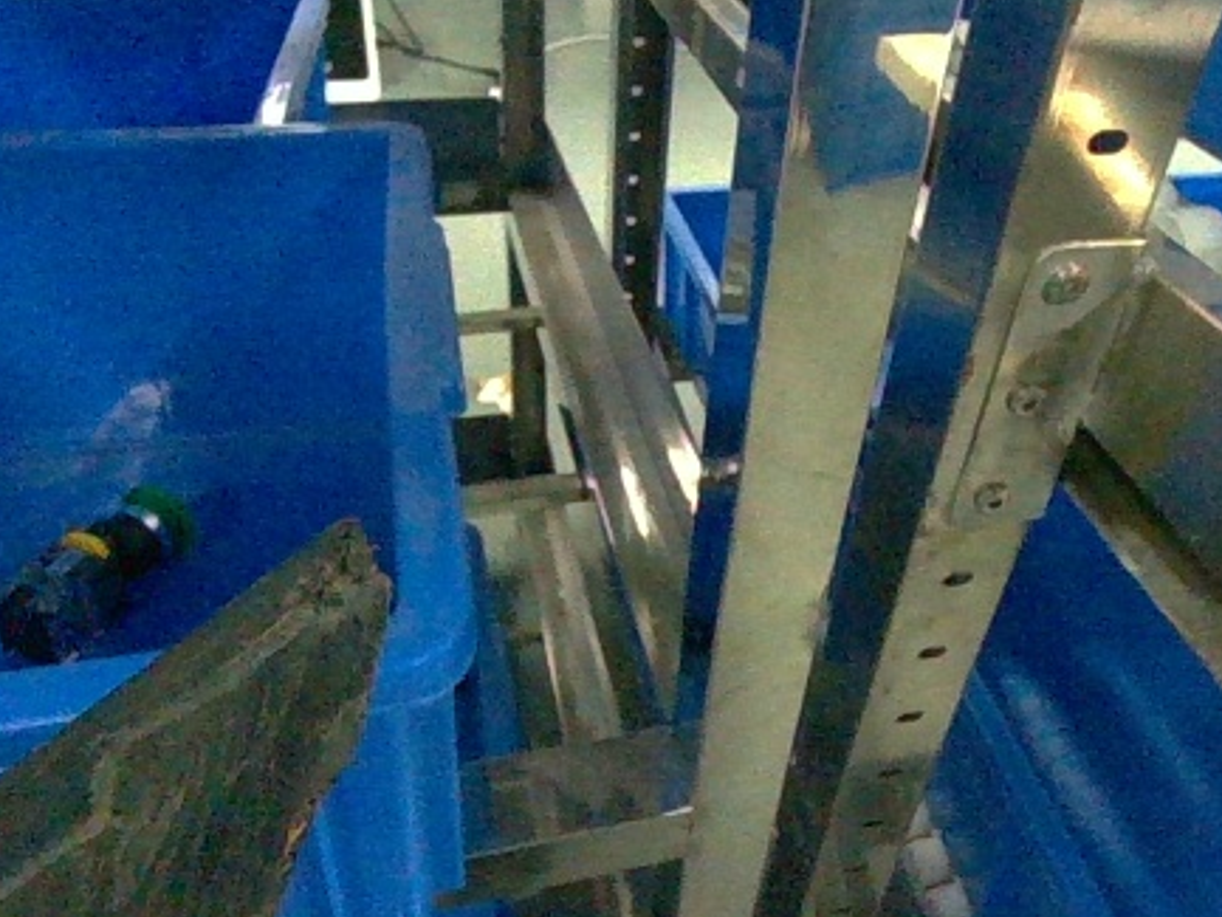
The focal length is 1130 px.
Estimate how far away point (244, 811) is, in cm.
7.7
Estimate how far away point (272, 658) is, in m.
0.08
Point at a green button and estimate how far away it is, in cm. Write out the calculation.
Pixel: (91, 574)
Opposite edges: (63, 538), (123, 613)
Size in pixels = sqrt((123 - 63)^2 + (613 - 538)^2) = 96 px
Actual size ≈ 4.1 cm
Depth = focal length * actual size / size in pixels = 1130 * 4.1 / 96 = 48.3 cm
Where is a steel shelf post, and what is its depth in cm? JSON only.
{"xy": [1008, 255], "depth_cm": 34.5}
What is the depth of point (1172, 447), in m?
0.36
